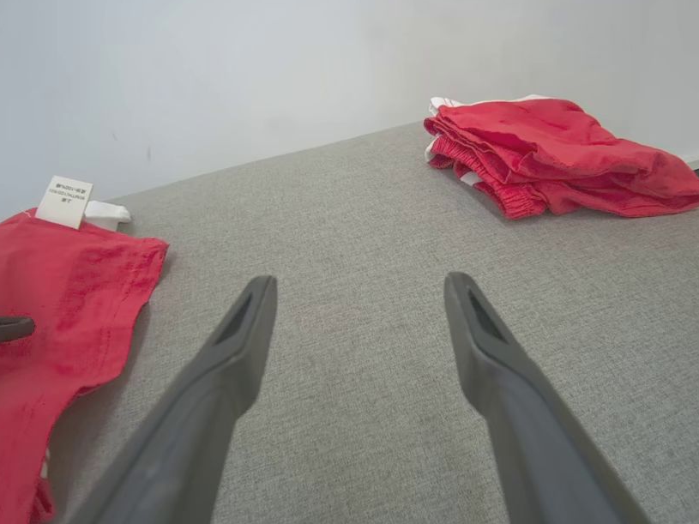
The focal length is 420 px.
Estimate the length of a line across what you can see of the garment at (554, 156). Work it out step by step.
True size: about 18.3 cm
Opposite edges: (426, 158), (673, 155)
Size in pixels = sqrt((673 - 426)^2 + (158 - 155)^2) = 247 px
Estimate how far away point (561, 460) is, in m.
0.06
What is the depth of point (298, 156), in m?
0.46
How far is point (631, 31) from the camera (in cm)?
68.1
